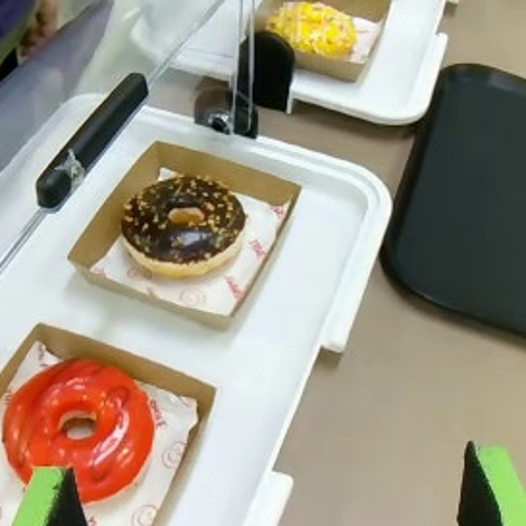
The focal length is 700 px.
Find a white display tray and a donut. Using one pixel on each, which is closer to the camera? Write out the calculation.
White display tray: pixel (392, 93), depth ≈ 67.0 cm
Donut: pixel (78, 388), depth ≈ 41.0 cm
Comparison: 41.0 < 67.0
Answer: donut
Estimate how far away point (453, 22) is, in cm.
78.7
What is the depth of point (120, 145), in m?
0.61
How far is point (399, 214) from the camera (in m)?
0.56
